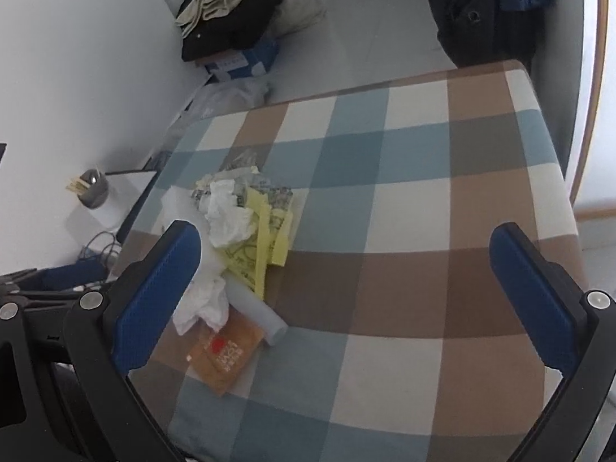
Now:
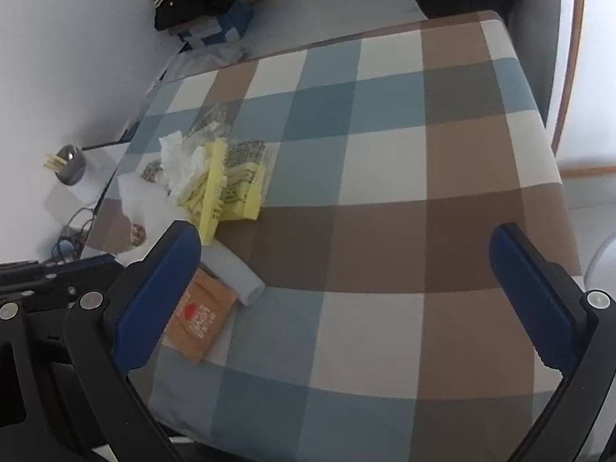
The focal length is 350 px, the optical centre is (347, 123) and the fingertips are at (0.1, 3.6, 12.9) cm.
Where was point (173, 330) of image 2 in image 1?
[199, 361]
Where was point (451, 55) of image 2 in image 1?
[476, 106]
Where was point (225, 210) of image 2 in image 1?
[254, 254]
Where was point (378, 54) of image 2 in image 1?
[405, 103]
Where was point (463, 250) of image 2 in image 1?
[482, 298]
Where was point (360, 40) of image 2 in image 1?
[388, 89]
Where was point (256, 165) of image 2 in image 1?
[284, 212]
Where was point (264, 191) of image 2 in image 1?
[291, 237]
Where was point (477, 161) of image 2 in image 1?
[498, 213]
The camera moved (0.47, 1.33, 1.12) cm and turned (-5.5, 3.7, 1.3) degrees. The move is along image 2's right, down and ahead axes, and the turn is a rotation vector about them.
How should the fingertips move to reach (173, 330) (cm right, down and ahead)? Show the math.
In image 1: (199, 361)
Lens distortion: too large to triangulate
Estimated depth ≈ 20.1 cm
Right of the camera ≈ -12.8 cm
Down from the camera ≈ 15.2 cm
Offset = (right, down, depth) - fingertips = (-12.8, 15.2, 20.1) - (0.1, 3.6, 12.9) = (-12.9, 11.6, 7.2) cm
If I closed now, would that point be between the fingertips? no
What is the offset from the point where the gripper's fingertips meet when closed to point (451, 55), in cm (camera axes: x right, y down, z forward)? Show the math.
In image 1: (476, 106)
Lens distortion: too large to triangulate
Estimated depth ≈ 30.6 cm
Right of the camera ≈ 9.6 cm
Down from the camera ≈ -6.3 cm
Offset = (right, down, depth) - fingertips = (9.6, -6.3, 30.6) - (0.1, 3.6, 12.9) = (9.5, -9.9, 17.7) cm
If I closed now, would that point be between the fingertips? no
